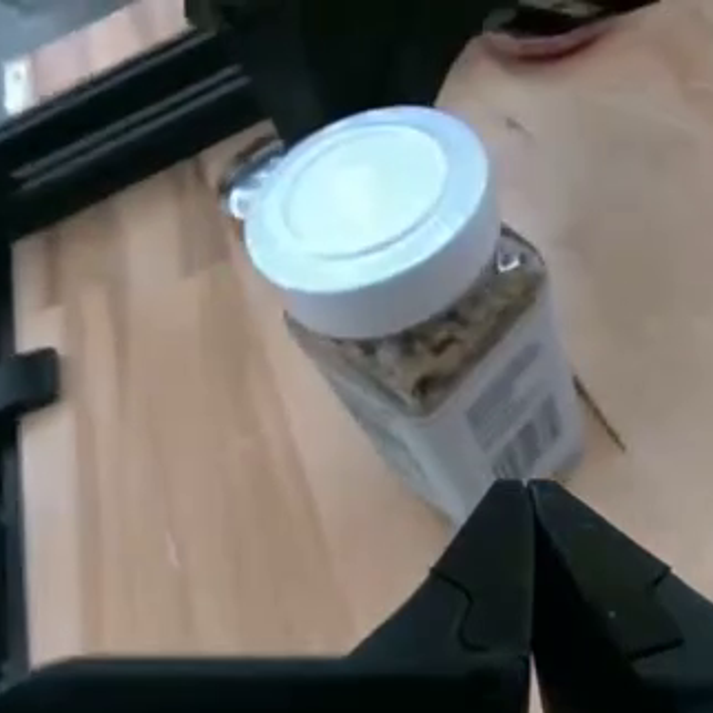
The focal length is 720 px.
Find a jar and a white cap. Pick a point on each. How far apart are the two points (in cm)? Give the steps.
Jar: at (399, 266), depth ~ 11.5 cm
White cap: at (373, 218), depth ~ 12.1 cm
Offset in the image plane ~ 1.0 cm
Depth offset = 12.1 - 11.5 = 0.6 cm
Straight-line distance = sqrt(offset in the image plane**2 + depth offset**2) = sqrt(1.0**2 + 0.6**2) = 1.2 cm
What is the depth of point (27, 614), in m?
0.22
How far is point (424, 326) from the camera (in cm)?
12.8
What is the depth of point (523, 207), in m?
0.26
